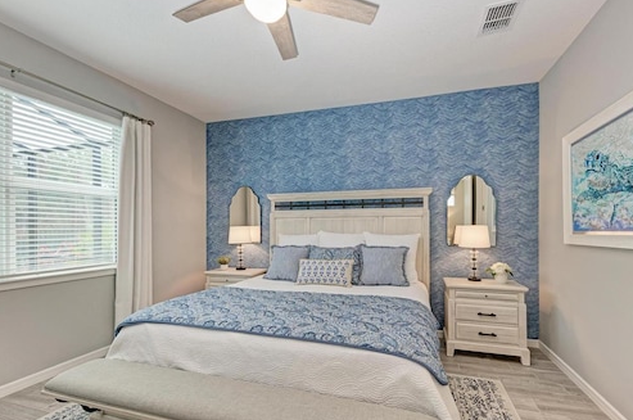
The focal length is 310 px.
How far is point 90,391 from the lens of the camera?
1.62 m

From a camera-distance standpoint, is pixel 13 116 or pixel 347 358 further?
pixel 13 116

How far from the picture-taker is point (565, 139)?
2539 mm

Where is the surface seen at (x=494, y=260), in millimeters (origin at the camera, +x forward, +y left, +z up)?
(3228, -1929, -547)

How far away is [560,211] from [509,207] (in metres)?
0.59

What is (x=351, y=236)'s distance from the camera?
11.3ft

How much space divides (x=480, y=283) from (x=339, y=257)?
1400 mm

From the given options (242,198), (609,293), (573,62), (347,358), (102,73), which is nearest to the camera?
(347,358)

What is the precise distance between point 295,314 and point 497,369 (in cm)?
195

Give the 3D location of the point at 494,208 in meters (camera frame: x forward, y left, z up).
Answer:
(3.25, -1.93, 0.00)

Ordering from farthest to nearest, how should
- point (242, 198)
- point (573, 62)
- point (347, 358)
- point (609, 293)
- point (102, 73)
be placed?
point (242, 198), point (102, 73), point (573, 62), point (609, 293), point (347, 358)

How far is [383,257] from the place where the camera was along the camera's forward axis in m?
3.00

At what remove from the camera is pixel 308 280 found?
9.72 ft

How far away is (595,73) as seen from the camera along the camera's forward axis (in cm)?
218

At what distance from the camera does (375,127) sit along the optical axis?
3.77 metres

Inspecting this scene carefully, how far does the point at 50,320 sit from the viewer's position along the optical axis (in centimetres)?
270

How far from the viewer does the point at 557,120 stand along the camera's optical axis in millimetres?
2749

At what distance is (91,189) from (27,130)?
0.65 meters

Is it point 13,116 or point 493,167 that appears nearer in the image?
point 13,116

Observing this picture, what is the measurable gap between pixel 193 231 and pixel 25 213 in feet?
6.09

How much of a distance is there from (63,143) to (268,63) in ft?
6.33

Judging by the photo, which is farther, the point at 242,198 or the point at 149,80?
the point at 242,198

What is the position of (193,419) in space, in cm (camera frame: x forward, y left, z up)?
(138, 54, -94)
